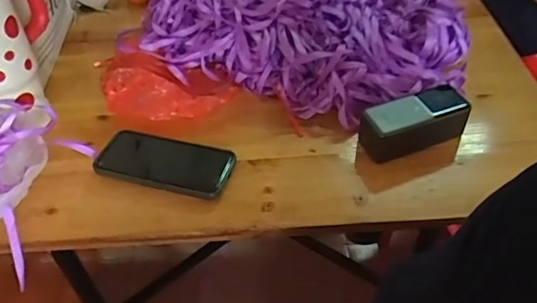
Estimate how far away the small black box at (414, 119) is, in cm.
61.8
